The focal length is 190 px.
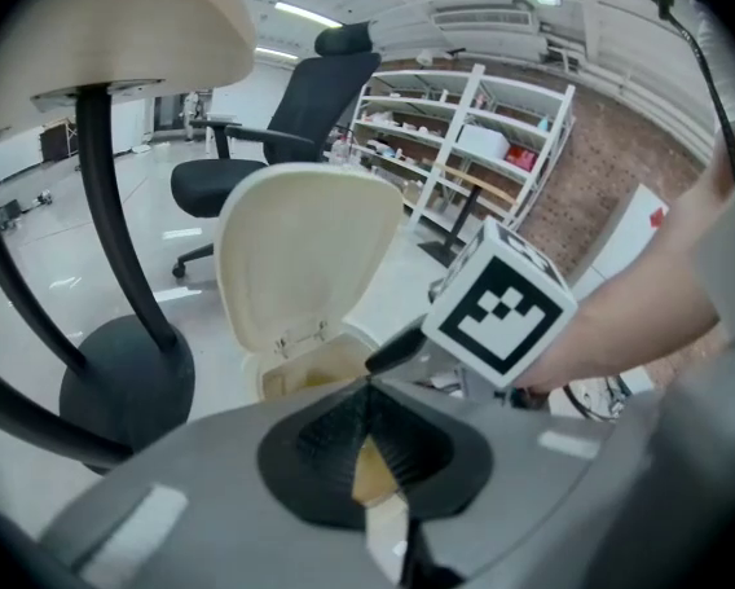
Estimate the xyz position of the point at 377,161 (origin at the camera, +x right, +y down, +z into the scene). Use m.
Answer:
(0.170, -2.195, 2.792)

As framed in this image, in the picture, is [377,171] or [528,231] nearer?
[528,231]

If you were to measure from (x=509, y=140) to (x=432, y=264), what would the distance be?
186.5 cm

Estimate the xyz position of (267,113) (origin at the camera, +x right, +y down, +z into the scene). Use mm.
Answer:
(-2553, -4602, 3422)

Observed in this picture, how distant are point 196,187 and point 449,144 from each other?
219.6 cm

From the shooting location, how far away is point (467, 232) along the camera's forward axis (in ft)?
6.739

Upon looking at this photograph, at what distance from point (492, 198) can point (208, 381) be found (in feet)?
9.503

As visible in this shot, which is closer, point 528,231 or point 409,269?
point 409,269

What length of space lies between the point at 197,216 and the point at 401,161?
2.467m

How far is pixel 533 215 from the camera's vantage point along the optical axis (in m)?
1.665

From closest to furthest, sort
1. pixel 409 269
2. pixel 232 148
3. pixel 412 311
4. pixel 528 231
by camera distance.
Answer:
pixel 412 311 < pixel 409 269 < pixel 528 231 < pixel 232 148

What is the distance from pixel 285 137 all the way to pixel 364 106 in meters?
3.390

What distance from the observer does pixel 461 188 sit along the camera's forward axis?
172.8 cm

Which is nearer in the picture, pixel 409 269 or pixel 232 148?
pixel 409 269

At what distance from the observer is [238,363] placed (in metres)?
0.595

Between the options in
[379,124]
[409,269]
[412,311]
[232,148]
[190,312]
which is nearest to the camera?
[190,312]

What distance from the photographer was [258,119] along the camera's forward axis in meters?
3.450

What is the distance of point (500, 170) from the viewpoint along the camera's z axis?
158.4cm

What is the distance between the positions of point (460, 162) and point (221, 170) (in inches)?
103.86

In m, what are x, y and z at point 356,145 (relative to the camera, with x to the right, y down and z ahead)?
(-0.172, -2.458, 2.700)

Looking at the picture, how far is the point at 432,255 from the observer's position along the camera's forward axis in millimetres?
1569

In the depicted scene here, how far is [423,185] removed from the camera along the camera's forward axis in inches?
79.73

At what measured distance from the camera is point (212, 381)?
1.701 feet
